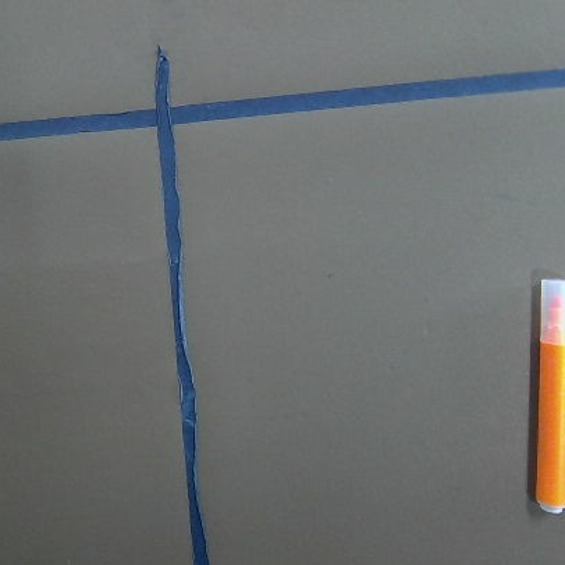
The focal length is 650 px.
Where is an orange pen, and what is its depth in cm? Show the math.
Pixel: (554, 397)
Endpoints: (551, 512), (557, 280)
Size in pixels = √((557 - 551)² + (512 - 280)²) = 232 px
Physical size ≈ 13.4 cm
Depth = focal length × physical size / size in pixels = 650 × 13.4 / 232 = 37.5 cm
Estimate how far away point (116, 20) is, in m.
0.373
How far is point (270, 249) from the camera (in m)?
0.377
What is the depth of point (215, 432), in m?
0.388
